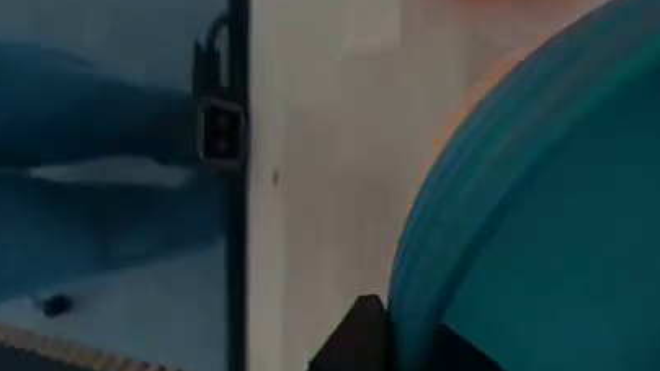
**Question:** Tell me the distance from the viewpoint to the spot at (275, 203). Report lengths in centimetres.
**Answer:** Approximately 39.6 centimetres.

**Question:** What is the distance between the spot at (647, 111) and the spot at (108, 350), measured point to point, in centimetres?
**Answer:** Somewhere around 156.5 centimetres.

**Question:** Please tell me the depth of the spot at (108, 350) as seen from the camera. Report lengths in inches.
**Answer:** Depth: 56.7 inches.

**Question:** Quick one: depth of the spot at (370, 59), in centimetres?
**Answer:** The spot at (370, 59) sits about 36.2 centimetres away.

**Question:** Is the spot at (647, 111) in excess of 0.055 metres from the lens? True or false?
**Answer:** True.

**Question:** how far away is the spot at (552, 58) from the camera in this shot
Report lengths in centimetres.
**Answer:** Approximately 8.7 centimetres.

